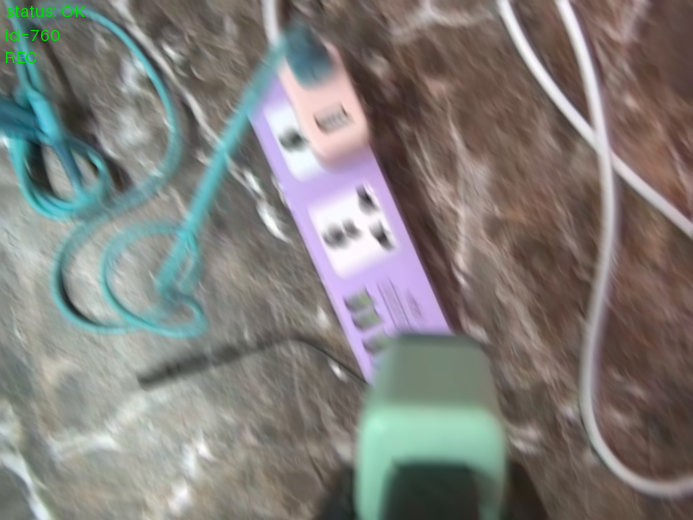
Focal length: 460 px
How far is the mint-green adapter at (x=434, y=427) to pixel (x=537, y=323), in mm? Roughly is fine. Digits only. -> 215
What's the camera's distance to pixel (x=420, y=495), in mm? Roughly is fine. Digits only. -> 71
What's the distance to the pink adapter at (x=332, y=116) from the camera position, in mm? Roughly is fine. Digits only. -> 182
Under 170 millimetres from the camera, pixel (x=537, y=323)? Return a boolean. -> False
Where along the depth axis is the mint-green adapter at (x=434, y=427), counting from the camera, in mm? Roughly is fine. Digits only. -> 77
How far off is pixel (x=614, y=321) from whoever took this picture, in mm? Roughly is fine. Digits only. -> 266
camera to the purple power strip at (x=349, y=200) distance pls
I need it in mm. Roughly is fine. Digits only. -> 230
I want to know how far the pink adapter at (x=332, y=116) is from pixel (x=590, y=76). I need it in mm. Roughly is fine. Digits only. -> 161
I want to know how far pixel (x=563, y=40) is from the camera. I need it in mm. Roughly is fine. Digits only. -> 258
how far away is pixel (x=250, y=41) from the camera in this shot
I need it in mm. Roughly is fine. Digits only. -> 256
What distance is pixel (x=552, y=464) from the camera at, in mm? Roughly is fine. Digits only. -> 270
